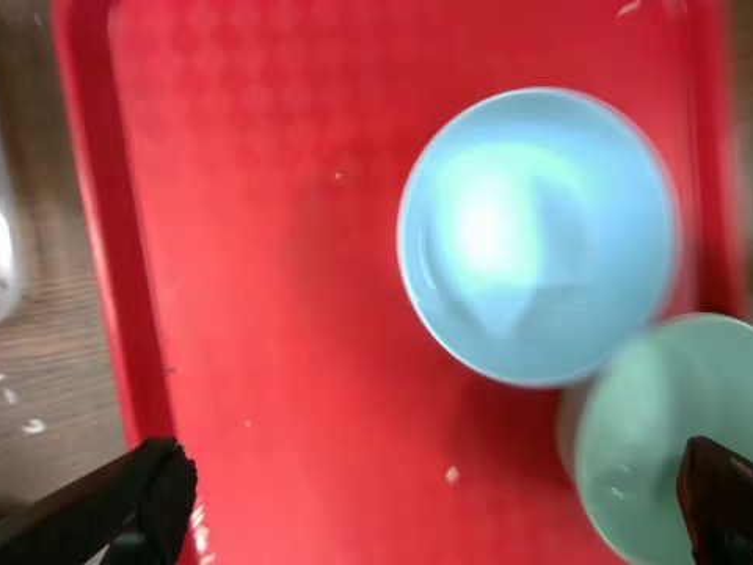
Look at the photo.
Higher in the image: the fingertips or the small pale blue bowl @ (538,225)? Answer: The small pale blue bowl @ (538,225).
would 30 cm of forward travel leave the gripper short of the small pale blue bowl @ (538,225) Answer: No.
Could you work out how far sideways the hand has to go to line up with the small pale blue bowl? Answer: Right by 5.0 cm.
